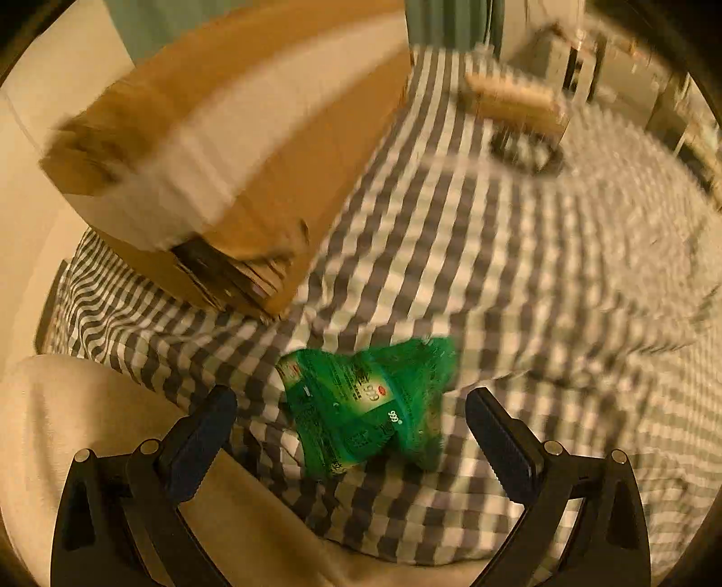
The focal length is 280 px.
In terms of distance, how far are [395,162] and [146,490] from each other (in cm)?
23.0

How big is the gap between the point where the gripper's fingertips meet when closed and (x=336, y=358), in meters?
0.013

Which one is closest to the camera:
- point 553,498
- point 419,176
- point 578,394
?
point 553,498

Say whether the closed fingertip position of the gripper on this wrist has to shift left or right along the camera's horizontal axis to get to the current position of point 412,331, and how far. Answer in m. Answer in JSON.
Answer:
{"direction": "right", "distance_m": 0.031}

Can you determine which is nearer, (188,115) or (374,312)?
(188,115)

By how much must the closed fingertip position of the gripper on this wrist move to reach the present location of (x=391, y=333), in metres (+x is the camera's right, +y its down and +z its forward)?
(0.021, -0.023, 0.007)

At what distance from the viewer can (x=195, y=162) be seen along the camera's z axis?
0.078 meters

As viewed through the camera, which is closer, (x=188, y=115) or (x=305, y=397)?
(x=188, y=115)

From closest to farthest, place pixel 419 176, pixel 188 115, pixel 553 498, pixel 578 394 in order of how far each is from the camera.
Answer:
pixel 553 498
pixel 188 115
pixel 578 394
pixel 419 176

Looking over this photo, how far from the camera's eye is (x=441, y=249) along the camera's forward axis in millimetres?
154

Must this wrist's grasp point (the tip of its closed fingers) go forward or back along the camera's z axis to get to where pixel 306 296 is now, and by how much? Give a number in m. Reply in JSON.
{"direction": "forward", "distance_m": 0.027}

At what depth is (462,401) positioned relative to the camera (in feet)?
0.404

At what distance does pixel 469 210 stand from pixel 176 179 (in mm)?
164

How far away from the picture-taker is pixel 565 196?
15.4 cm

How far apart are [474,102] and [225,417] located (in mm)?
303

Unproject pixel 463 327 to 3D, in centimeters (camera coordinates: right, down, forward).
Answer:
(5.7, 0.9, 13.2)

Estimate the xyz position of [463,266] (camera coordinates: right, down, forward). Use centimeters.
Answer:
(6.5, -2.5, 14.9)

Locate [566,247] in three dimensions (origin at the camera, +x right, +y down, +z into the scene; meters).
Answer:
(0.144, -0.041, 0.140)

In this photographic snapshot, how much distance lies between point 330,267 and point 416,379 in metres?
0.079

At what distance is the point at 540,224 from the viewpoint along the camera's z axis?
15.0cm

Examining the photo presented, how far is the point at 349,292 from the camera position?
0.496 ft

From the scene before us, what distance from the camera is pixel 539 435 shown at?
108 mm

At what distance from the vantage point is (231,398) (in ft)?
0.305

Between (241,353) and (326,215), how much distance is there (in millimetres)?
99

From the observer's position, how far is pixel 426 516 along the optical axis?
0.336 feet

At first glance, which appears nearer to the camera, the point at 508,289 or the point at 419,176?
the point at 508,289

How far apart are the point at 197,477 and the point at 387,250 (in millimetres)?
144
